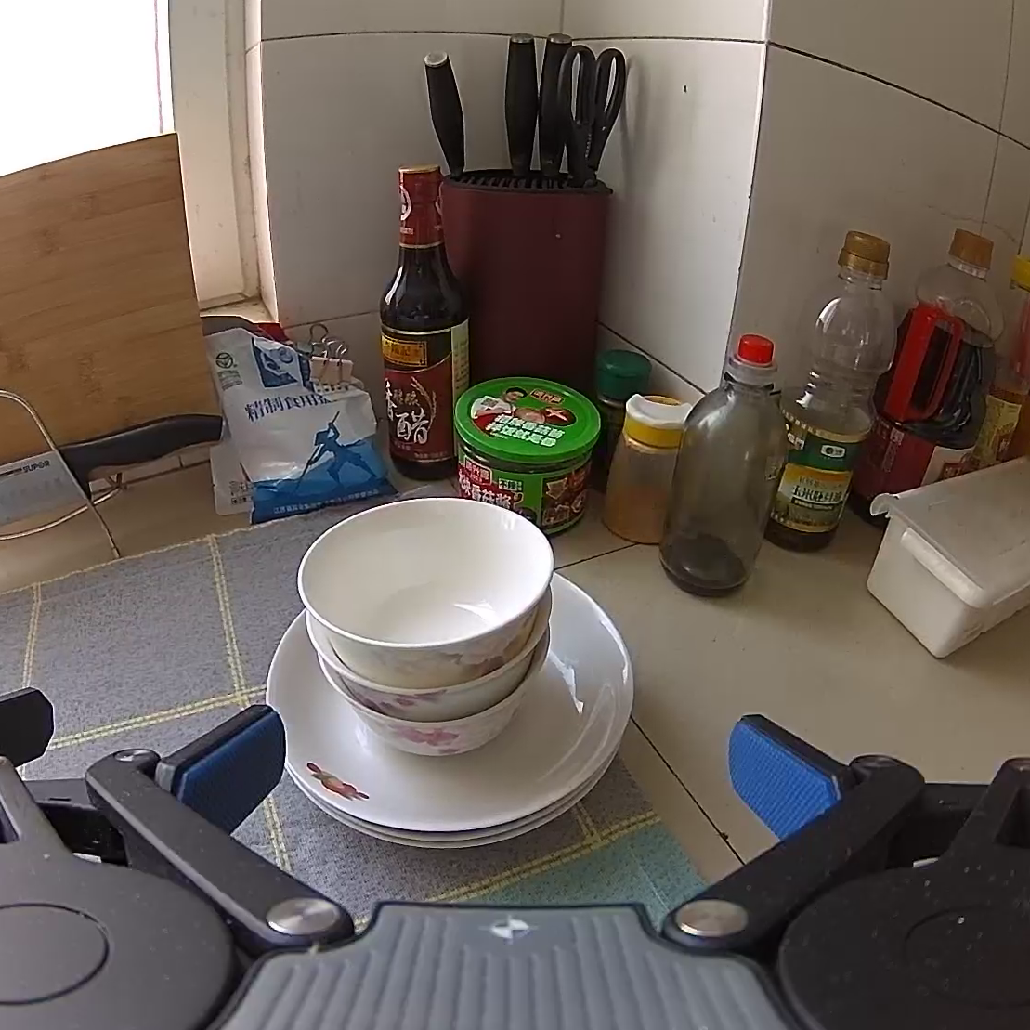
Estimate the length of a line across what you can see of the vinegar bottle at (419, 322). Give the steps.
Actual size ≈ 6.4 cm
Edge pixels: (381, 324), (467, 320)
Size in pixels = √((467 − 381)² + (324 − 320)²) = 86 px
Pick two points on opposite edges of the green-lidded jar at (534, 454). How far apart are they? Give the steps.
Actual size ≈ 9.5 cm
Edge pixels: (456, 436), (590, 467)
Size in pixels = √((590 − 456)² + (467 − 436)²) = 138 px
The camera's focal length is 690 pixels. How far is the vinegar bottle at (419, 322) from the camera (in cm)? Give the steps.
Depth = focal length × actual size / size in pixels = 690 × 6.4 / 86 = 51.3 cm
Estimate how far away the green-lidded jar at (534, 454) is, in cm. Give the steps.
Depth = focal length × actual size / size in pixels = 690 × 9.5 / 138 = 47.5 cm
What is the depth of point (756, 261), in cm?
39.8
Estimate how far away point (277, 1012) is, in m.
0.041
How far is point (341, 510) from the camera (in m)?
0.518
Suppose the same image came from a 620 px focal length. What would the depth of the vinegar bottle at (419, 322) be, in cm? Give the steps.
Depth = focal length × actual size / size in pixels = 620 × 6.4 / 86 = 46.1 cm
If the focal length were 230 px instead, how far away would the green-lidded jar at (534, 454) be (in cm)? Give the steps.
Depth = focal length × actual size / size in pixels = 230 × 9.5 / 138 = 15.8 cm
